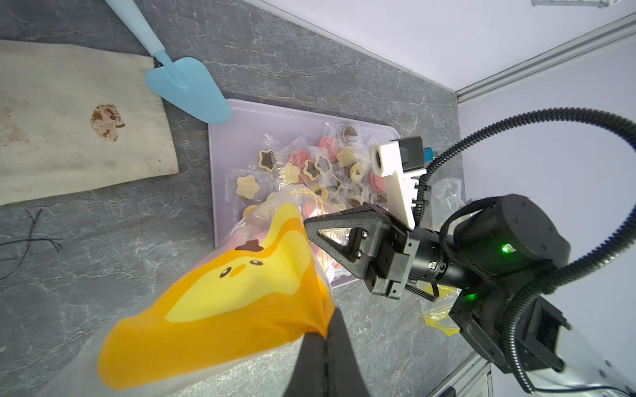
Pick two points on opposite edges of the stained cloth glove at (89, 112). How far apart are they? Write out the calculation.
Actual span ≈ 13.5 cm
Endpoints: (89, 48), (89, 190)
Span in the image = 190 − 48 = 142 px
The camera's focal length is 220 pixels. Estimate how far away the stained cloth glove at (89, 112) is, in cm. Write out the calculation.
Distance = focal length × actual span / span in the image = 220 × 13.5 / 142 = 20.9 cm
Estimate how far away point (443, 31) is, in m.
0.455
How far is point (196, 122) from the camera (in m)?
0.284
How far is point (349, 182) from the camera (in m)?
0.387
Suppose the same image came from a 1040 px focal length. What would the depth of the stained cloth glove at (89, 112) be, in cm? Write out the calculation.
Distance = focal length × actual span / span in the image = 1040 × 13.5 / 142 = 98.9 cm
